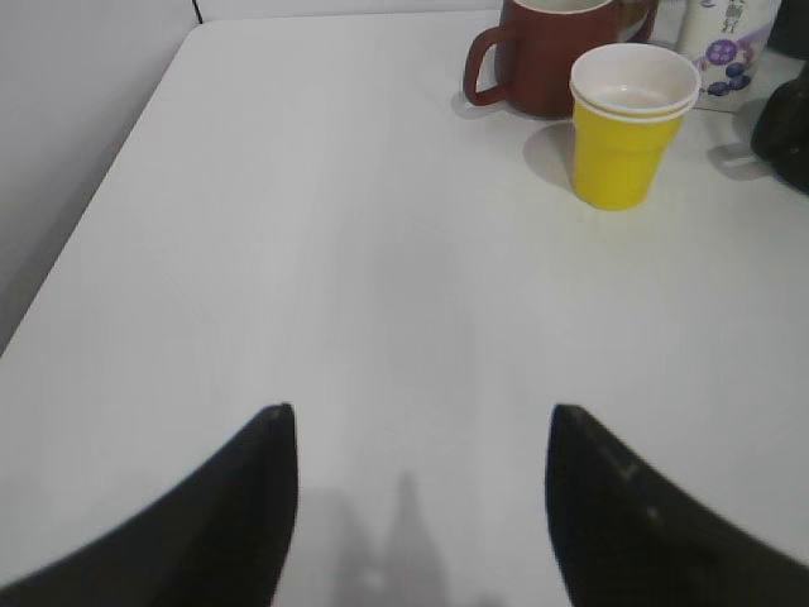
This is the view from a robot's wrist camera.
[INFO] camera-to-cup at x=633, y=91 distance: 394 millimeters
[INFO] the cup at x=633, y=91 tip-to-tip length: 99 millimeters
